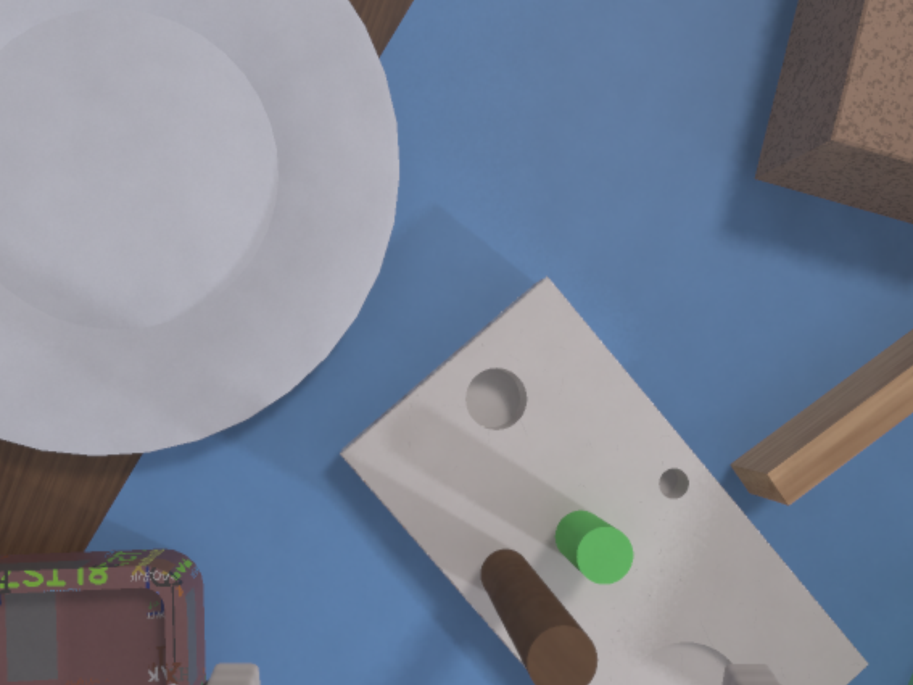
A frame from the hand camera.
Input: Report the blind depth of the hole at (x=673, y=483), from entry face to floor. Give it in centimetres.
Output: 0.9cm
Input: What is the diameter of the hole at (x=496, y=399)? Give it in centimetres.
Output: 2.0cm
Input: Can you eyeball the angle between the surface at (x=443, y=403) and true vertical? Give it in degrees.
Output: 90°
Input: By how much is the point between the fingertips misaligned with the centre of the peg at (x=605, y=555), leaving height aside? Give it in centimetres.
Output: 4.9cm
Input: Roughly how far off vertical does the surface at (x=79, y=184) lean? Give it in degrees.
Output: 90°
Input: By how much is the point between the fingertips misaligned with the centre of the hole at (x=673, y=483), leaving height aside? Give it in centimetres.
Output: 8.2cm
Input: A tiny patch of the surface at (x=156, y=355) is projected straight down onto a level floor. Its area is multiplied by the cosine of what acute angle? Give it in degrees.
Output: 23°
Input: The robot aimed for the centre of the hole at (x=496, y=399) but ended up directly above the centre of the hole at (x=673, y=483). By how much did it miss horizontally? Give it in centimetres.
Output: 6.6cm
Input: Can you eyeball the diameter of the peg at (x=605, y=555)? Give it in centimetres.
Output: 1.7cm
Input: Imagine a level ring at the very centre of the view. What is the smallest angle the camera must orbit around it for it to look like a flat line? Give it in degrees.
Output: 83°
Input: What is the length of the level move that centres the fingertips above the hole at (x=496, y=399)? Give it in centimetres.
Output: 5.0cm
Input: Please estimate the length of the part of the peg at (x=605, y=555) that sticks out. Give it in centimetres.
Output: 2.4cm
